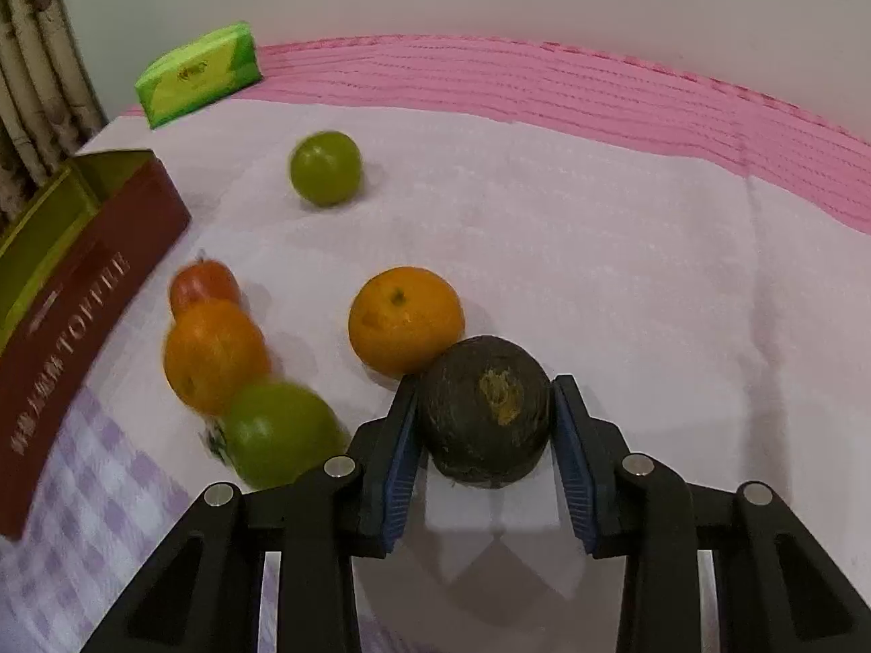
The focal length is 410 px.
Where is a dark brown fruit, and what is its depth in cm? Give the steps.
Location: (483, 396)
Edges: (418, 411), (550, 411)
Span in pixels = 550 - 418 = 132 px
Real span ~ 3.4 cm
Depth = focal length * real span / span in pixels = 410 * 3.4 / 132 = 10.6 cm
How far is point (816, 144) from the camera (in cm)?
22.8
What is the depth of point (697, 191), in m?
0.188
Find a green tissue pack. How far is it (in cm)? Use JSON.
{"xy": [214, 65], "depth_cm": 29.3}
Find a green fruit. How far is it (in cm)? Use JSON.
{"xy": [326, 162], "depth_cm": 17.4}
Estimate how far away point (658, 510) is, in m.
0.062
